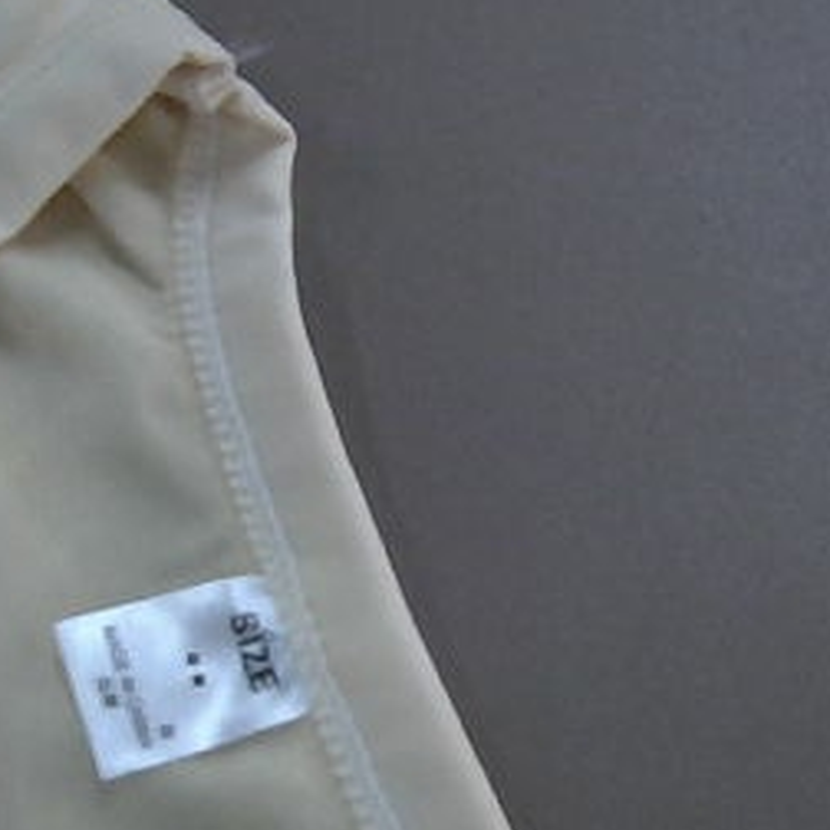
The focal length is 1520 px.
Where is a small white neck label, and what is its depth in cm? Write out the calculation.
Location: (179, 673)
Edges: (78, 702), (286, 640)
Apparent span = √((286 − 78)² + (702 − 640)²) = 217 px
Actual span ≈ 2.6 cm
Distance from the camera = focal length × actual span / apparent span = 1520 × 2.6 / 217 = 18.2 cm
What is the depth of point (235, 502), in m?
0.192
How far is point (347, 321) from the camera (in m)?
0.210
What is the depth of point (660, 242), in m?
0.212
